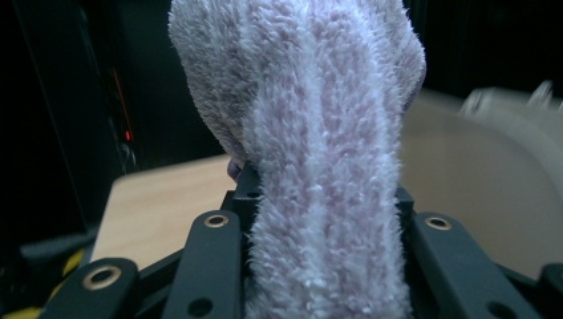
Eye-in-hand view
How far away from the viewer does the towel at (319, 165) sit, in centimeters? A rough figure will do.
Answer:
7 cm.
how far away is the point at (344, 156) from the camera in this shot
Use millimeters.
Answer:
70 mm.
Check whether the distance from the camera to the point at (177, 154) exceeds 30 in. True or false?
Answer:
True.
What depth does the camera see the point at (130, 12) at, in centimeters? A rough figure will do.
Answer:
150 cm.
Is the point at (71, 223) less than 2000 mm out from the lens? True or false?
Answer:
True.
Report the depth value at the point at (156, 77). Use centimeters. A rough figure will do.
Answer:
161 cm.
